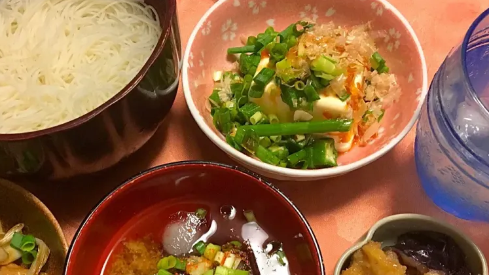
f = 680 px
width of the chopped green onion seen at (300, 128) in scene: 0.5 centimeters
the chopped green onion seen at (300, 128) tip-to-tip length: 5.5 centimeters
